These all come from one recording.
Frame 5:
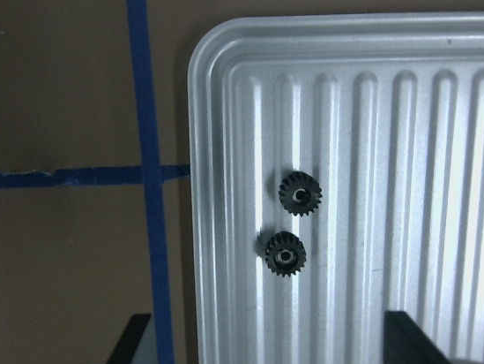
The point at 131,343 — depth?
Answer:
11.8cm
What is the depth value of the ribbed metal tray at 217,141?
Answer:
21.5cm
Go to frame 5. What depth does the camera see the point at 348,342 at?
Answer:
23.9cm
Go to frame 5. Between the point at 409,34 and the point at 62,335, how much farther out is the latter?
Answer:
3.6cm
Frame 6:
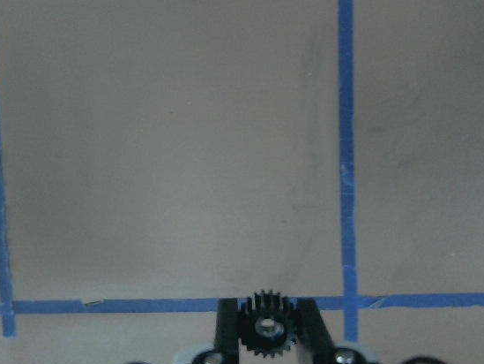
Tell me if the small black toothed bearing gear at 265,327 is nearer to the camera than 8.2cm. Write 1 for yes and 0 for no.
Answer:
0
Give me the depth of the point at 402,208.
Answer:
28.3cm
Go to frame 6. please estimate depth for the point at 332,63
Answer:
27.4cm
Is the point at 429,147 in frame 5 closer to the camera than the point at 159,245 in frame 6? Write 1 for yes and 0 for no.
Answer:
1
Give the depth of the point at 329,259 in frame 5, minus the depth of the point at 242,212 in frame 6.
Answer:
-5.6cm
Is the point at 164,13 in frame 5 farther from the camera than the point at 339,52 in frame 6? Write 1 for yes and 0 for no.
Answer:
0
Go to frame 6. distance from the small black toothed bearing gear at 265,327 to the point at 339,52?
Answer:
19.8cm
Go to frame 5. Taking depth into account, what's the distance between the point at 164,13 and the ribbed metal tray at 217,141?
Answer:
7.0cm
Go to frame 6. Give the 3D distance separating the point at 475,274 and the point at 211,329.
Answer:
18.8cm
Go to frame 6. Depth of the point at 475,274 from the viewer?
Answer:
28.7cm
